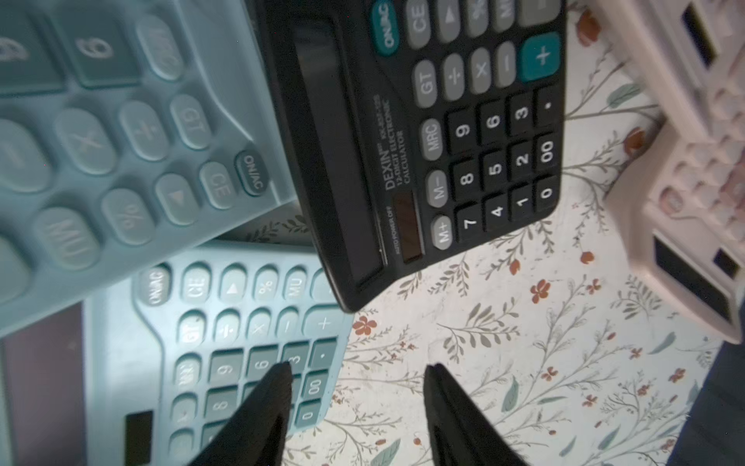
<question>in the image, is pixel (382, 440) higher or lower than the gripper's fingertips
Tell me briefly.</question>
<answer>In the image, pixel (382, 440) appears lower than the gripper's fingertips.</answer>
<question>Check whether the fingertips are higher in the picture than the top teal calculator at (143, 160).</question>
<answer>No.</answer>
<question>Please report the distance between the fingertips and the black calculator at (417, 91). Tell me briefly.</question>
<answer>Approximately 10.7 cm.</answer>
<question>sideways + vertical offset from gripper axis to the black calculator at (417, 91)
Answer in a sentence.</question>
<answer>To center the black calculator at (417, 91) on the tool axis, the gripper moves 2.2 cm to the right and 8.7 cm up.</answer>
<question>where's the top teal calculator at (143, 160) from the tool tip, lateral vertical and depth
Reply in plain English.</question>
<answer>7.2 cm to the left, 6.8 cm up and 2.3 cm forward to reach the top teal calculator at (143, 160).</answer>
